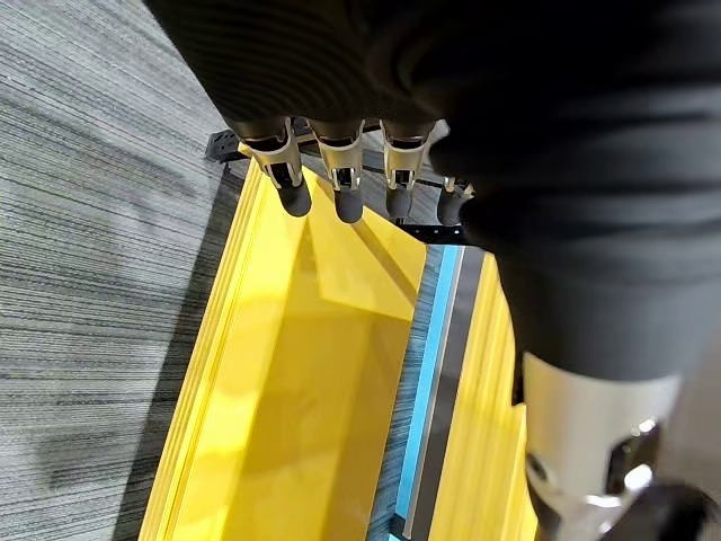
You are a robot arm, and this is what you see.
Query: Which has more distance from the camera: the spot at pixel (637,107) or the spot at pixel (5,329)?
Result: The spot at pixel (5,329)
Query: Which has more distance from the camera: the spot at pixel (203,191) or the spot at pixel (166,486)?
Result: The spot at pixel (203,191)
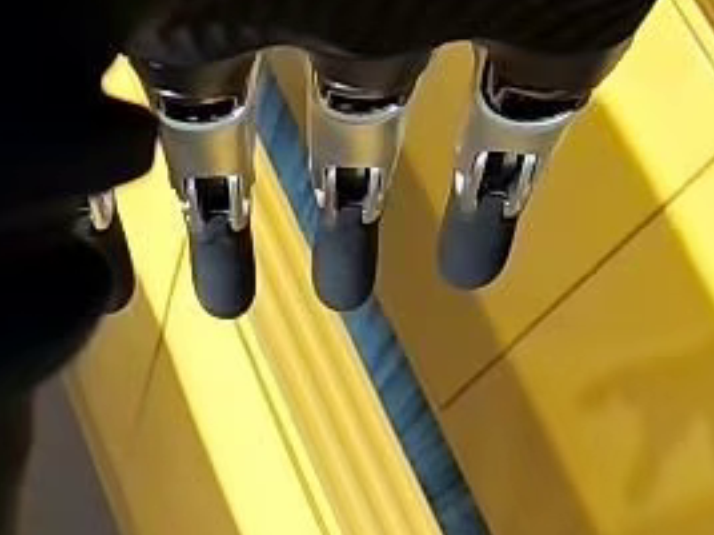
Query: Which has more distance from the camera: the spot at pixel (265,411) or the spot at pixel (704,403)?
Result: The spot at pixel (704,403)
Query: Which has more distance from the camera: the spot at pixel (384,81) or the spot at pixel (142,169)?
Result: The spot at pixel (384,81)
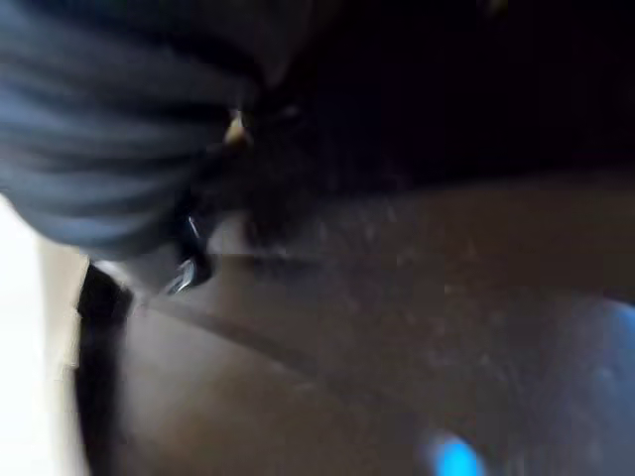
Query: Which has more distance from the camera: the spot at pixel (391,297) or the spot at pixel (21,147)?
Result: The spot at pixel (391,297)
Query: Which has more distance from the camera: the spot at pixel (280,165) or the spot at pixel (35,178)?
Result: The spot at pixel (280,165)
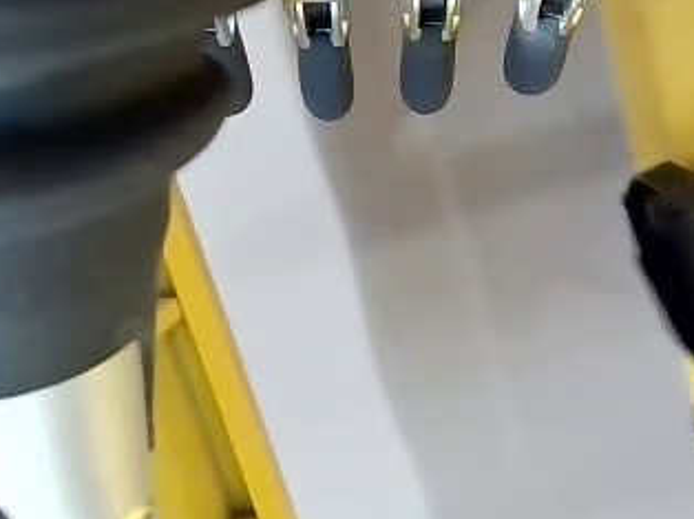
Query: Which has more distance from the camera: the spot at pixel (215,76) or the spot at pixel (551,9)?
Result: The spot at pixel (551,9)
